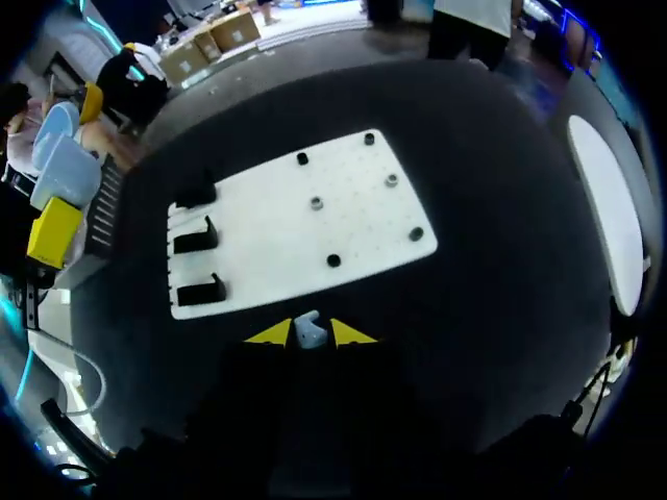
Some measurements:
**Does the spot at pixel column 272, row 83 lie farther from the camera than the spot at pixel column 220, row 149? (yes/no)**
Yes.

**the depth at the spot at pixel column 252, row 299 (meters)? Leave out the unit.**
0.197

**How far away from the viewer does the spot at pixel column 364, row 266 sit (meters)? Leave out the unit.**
0.188

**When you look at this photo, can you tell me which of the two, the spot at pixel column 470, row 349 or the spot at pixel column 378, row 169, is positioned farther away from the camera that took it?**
spot at pixel column 378, row 169

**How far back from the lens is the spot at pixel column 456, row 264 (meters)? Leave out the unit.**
0.178

